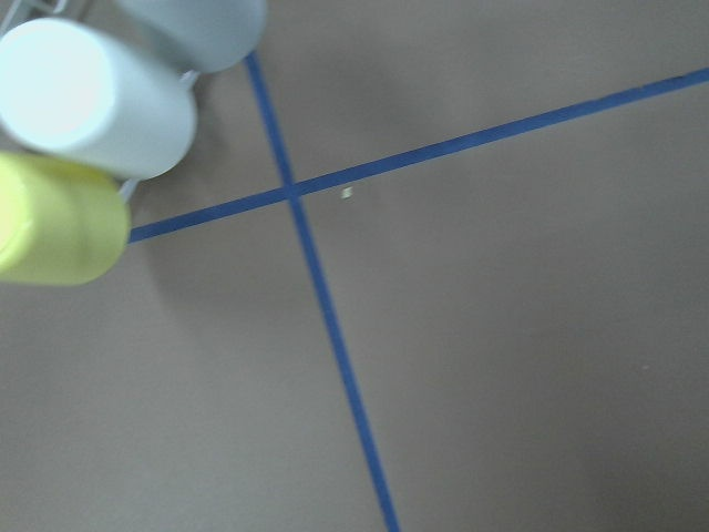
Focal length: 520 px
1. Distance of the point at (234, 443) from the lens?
Approximately 385 mm.
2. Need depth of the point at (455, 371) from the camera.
Approximately 384 mm.
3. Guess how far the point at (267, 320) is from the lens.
Approximately 381 mm.
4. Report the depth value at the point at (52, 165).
Approximately 255 mm.
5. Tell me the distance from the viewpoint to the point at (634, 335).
Approximately 383 mm.
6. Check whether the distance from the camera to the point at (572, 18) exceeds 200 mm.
Yes.
